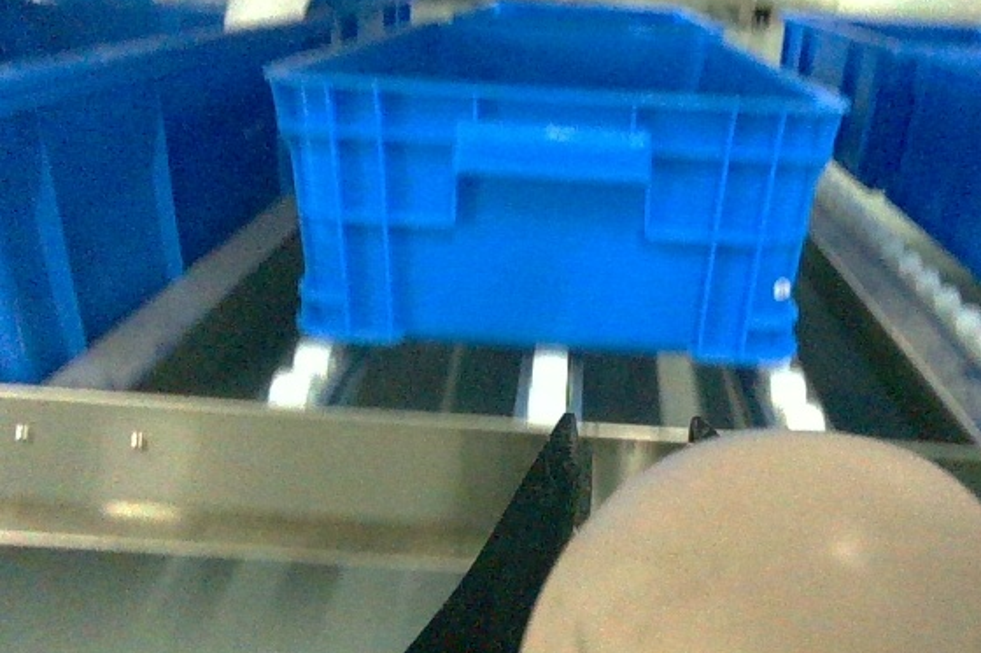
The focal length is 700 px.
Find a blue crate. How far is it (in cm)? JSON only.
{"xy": [519, 182], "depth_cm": 38.0}
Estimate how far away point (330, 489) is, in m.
0.348
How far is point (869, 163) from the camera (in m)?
0.806
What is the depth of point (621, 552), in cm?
7.3
